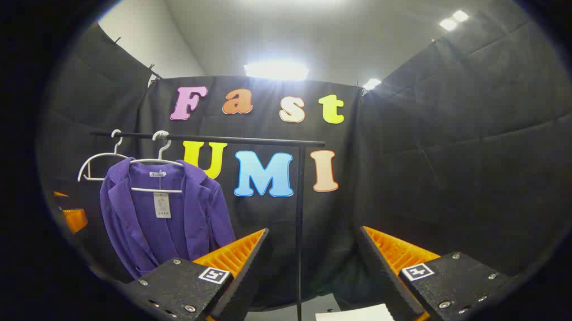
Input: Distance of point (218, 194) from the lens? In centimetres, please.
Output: 54.4 cm
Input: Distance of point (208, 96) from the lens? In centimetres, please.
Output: 122.0 cm
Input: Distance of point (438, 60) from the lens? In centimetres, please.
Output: 44.3 cm
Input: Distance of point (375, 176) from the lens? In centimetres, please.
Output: 95.6 cm
